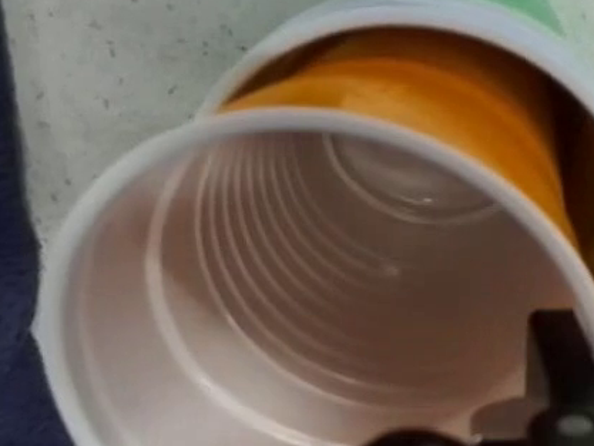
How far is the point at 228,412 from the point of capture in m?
0.194

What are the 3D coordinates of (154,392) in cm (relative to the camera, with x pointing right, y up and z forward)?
(-2.5, -3.0, 18.4)

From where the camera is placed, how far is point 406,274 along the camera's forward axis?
23.2cm

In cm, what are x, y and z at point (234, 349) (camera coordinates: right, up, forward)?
(-1.2, -2.5, 20.2)

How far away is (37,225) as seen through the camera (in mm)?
362

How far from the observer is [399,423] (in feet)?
0.670

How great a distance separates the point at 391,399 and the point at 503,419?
56 mm

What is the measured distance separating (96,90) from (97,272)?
0.566 feet

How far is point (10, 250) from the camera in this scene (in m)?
0.357

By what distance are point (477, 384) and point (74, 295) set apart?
82 millimetres

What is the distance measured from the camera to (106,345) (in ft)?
0.580

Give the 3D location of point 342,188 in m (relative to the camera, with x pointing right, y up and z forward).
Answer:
(0.011, 0.008, 0.241)

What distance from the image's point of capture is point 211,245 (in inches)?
8.09

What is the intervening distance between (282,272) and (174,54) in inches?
5.07

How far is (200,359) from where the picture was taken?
0.641ft

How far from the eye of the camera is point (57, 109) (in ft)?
1.120
